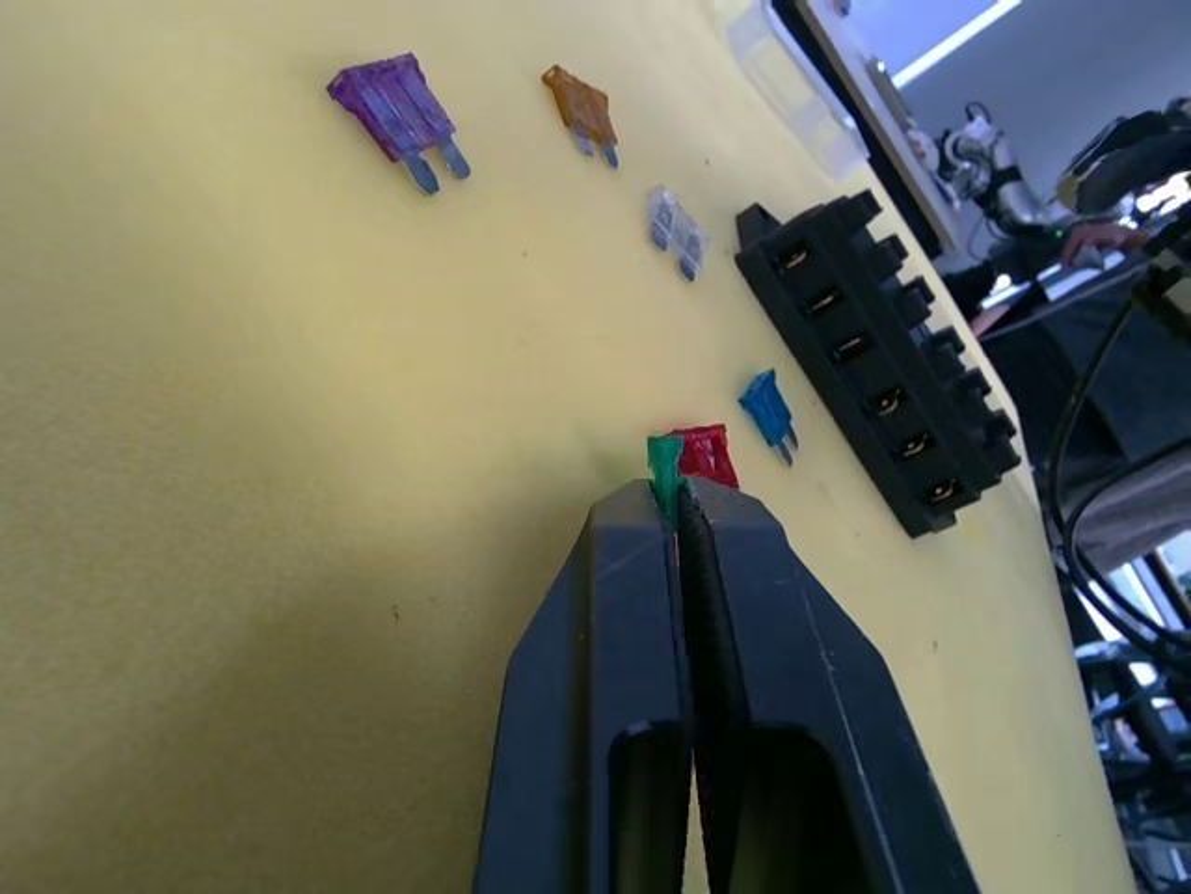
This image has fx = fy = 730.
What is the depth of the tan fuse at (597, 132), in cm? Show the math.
Physical size ≈ 2.5 cm
Edges: (566, 72), (614, 166)
Size in the image = √((614 - 566)² + (166 - 72)²) = 106 px
Distance from the camera = focal length · physical size / size in the image = 730 · 2.5 / 106 = 17.2 cm
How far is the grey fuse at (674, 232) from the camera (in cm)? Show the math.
Physical size ≈ 2.3 cm
Edges: (650, 201), (701, 265)
Size in the image = √((701 - 650)² + (265 - 201)²) = 82 px
Distance from the camera = focal length · physical size / size in the image = 730 · 2.3 / 82 = 20.5 cm
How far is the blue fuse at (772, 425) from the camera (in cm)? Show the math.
Physical size ≈ 2.3 cm
Edges: (754, 378), (787, 465)
Size in the image = √((787 - 754)² + (465 - 378)²) = 93 px
Distance from the camera = focal length · physical size / size in the image = 730 · 2.3 / 93 = 18.1 cm
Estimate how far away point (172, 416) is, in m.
0.074
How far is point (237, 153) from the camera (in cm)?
9.6
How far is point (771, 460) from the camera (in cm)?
17.6
